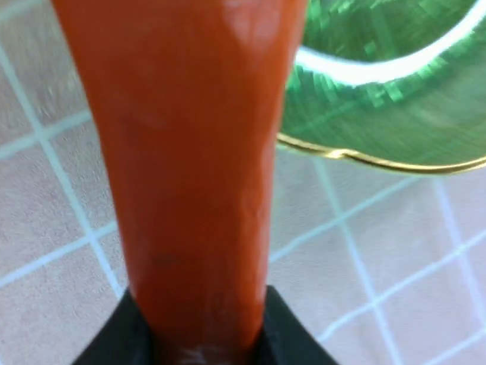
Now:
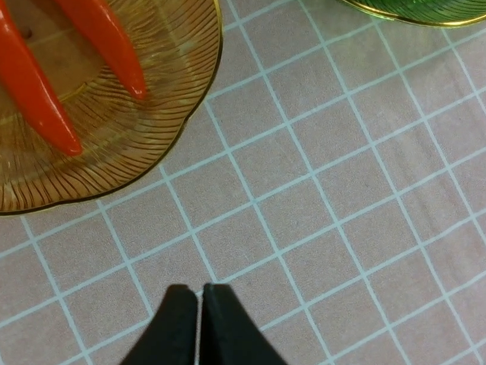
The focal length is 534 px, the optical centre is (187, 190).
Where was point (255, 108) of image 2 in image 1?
[70, 308]
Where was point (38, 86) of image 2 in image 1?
out of view
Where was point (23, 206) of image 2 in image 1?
out of view
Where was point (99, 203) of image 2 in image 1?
out of view
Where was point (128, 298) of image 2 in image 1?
out of view
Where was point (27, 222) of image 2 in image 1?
out of view
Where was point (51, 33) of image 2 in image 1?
out of view
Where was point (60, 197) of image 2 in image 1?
out of view
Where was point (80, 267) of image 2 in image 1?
out of view
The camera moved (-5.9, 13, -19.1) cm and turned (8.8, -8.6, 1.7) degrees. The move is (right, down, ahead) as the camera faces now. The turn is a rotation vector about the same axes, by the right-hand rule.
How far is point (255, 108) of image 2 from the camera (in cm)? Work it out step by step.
Match in image 1: (70, 308)
Lens distortion: small
Without the rotation = (70, 308) rotated by (-8.8, 8.6, -1.7) degrees = (153, 397)
Parallax in y = 397 − 108 = 289 px
Pixels from centre = 397 − 190 = 207 px
Depth = (focal length × move down − pixels from centre × move ahead) ÷ parallax = (534 × 13 − 207 × (-19.1)) ÷ 289 = (6942 − (-3953.7)) ÷ 289 = 10895.7 ÷ 289 = 37.7 cm
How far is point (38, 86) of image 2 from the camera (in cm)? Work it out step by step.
Match in image 1: out of view, so can't triangulate
Depth by eye ≈ 33.0 cm
